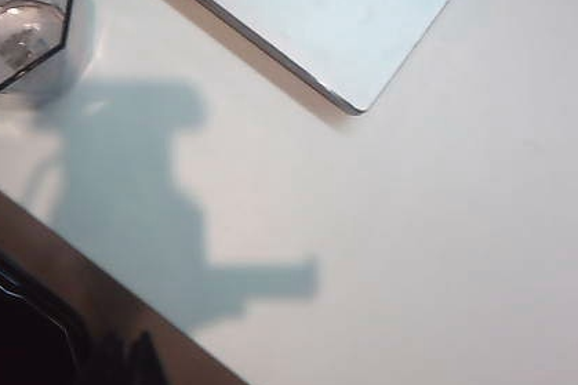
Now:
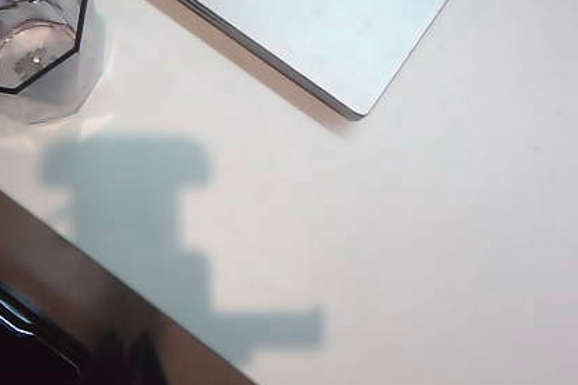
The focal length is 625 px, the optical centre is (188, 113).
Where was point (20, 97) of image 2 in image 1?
[2, 93]
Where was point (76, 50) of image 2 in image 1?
[63, 45]
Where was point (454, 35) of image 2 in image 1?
[459, 26]
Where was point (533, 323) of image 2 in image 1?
[523, 325]
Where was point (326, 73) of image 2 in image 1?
[324, 66]
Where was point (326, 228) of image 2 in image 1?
[318, 225]
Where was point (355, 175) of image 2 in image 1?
[350, 171]
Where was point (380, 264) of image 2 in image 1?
[371, 262]
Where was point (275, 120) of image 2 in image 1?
[270, 112]
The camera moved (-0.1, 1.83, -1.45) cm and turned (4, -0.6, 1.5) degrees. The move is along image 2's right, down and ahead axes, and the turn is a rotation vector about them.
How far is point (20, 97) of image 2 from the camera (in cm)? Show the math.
In image 1: (2, 93)
Lens distortion: small
Without the rotation = (2, 93) rotated by (-4, 0.6, -1.5) degrees = (9, 141)
Parallax in y = 141 - 97 = 44 px
Pixels from centre = 141 - 113 = 28 px
Depth = (focal length * move down - pixels from centre * move ahead) / parallax = (625 * 1.83 - 28 * (-1.45)) / 44 = (1143.75 - (-40.6)) / 44 = 1184.35 / 44 = 26.9 cm
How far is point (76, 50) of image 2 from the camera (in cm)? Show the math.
In image 1: (63, 45)
Lens distortion: small
Without the rotation = (63, 45) rotated by (-4, 0.6, -1.5) degrees = (69, 92)
Parallax in y = 92 - 50 = 42 px
Pixels from centre = 92 - 113 = -21 px
Depth = (focal length * move down - pixels from centre * move ahead) / parallax = (625 * 1.83 - (-21) * (-1.45)) / 42 = (1143.75 - 30.45) / 42 = 1113.3 / 42 = 26.5 cm
